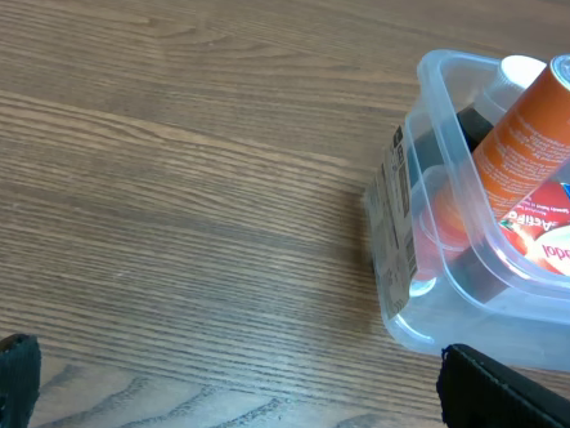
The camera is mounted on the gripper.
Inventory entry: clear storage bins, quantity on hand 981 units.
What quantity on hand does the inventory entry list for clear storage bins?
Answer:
The entry lists 981 units on hand.
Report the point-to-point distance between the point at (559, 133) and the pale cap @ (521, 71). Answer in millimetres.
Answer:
52 mm
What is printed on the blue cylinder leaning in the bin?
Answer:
The cylinder is orange, with small pale print.
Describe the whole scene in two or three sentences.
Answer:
A clear plastic bin sits at the right side of a brown wood-grain surface, holding an orange cylinder, a white-capped item and a red package. The rest of the surface is mostly empty. Dark gripper fingers show at the bottom left and bottom right edges.
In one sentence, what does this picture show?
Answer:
It shows a see-through plastic bin holding a few packaged items on a wood-grain surface, with black gripper tips at the lower edges.
